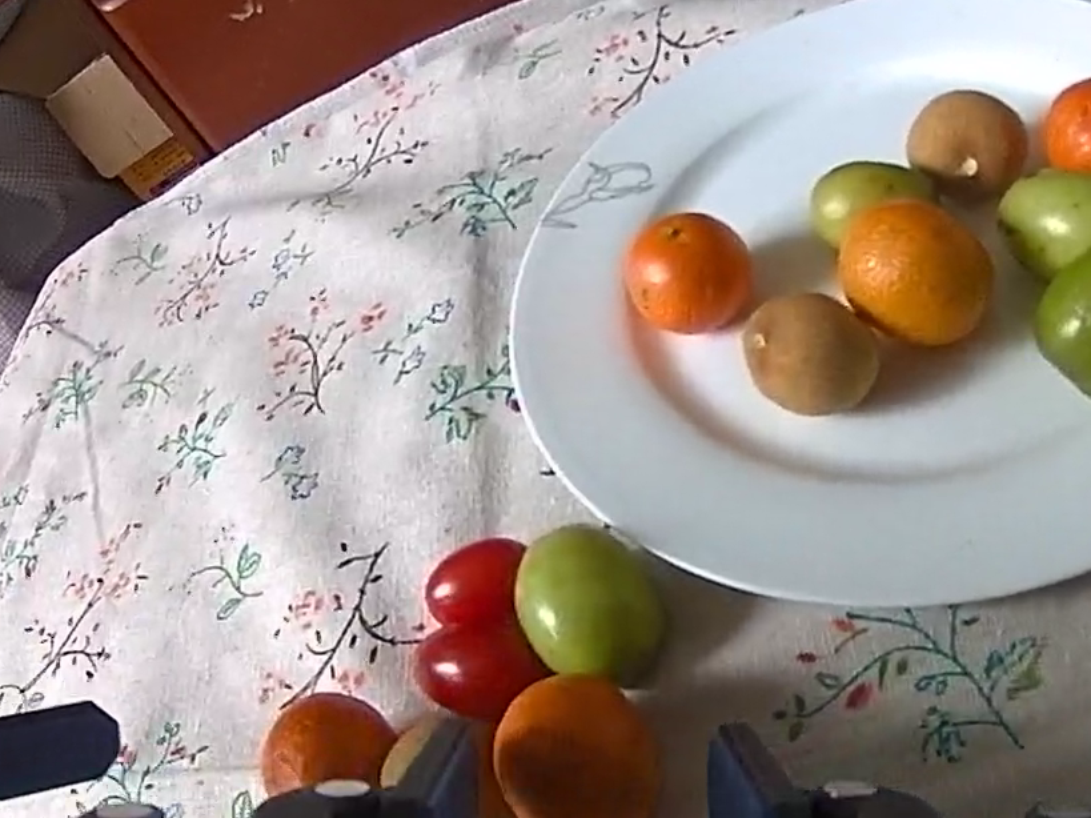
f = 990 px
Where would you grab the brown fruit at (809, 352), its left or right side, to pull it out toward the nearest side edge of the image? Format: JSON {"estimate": "right"}
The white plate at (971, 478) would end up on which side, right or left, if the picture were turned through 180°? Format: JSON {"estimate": "left"}
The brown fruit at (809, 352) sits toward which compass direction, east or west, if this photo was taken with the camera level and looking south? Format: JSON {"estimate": "west"}
